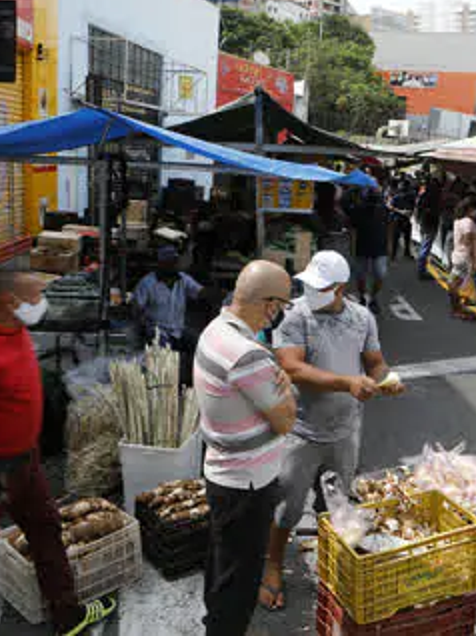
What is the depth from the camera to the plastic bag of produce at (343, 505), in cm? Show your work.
Opposite edges: (320, 476), (369, 531)
True span parallel to the image plane ≈ 34.8 cm
Span in pixels = √((369 - 320)² + (531 - 476)²) = 74 px
Focal length ≈ 760 px
Depth = focal length × true span / span in pixels = 760 × 34.8 / 74 = 357.4 cm
